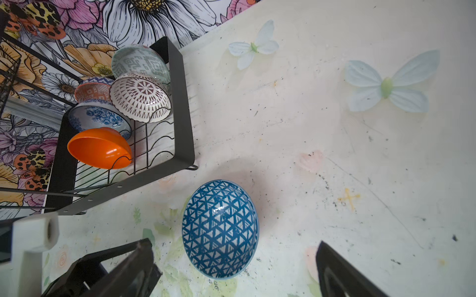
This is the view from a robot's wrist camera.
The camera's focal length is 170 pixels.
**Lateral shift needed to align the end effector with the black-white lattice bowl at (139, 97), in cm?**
22.1 cm left

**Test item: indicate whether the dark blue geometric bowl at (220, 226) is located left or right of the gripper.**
Left

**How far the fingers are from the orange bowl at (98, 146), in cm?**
Around 41.1 cm

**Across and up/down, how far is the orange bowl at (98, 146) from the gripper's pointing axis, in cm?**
30.2 cm left, then 6.1 cm down

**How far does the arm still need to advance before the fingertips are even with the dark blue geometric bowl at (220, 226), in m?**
Around 0.134 m

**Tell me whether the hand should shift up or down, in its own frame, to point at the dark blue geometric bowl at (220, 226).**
Down

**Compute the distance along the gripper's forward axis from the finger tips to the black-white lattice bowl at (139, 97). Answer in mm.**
Around 336 mm

